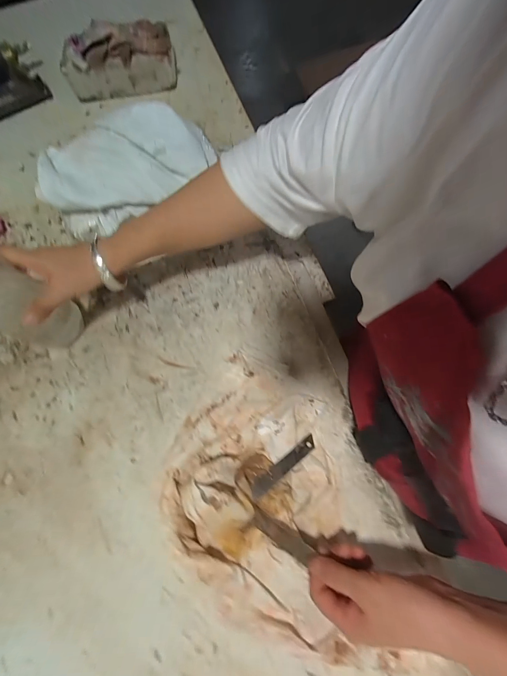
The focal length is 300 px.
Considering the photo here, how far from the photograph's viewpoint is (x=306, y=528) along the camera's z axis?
347 millimetres

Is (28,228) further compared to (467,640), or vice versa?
(28,228)

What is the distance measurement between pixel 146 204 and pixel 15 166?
410mm

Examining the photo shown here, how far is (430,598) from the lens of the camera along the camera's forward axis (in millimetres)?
240

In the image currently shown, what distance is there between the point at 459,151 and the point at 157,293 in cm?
38.8

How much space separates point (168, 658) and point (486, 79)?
1.766 feet

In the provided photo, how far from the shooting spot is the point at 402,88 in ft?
0.59

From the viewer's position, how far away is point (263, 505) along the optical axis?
0.34 meters

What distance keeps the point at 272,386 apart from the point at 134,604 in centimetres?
28.7

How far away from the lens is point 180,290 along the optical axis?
17.84 inches

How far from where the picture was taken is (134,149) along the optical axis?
0.38 m

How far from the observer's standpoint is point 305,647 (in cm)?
29.4

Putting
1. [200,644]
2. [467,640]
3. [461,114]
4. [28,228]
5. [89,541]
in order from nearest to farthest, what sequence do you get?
[461,114] → [467,640] → [200,644] → [89,541] → [28,228]

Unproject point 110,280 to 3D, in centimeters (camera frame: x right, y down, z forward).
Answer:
(-16.4, -6.6, 34.2)

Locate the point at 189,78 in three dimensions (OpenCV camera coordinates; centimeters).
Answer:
(-13.3, -53.7, 61.8)

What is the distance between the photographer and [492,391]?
16.5 cm

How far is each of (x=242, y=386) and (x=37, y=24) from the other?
1.15m

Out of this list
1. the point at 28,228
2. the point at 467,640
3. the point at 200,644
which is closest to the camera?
the point at 467,640

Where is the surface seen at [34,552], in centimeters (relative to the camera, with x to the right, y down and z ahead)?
(-26.3, 25.7, 35.8)

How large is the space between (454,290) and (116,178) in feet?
1.31

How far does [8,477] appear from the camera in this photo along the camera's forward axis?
0.38 meters

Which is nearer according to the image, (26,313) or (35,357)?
(26,313)

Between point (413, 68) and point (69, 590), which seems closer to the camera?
point (413, 68)
